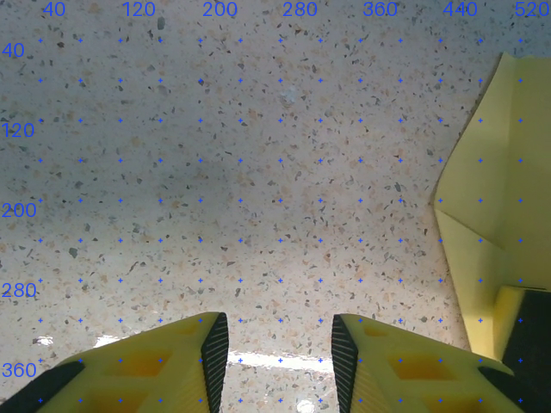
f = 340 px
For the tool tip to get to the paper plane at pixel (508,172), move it thirteen centimetres to the right, zero centimetres up and eleven centimetres forward.
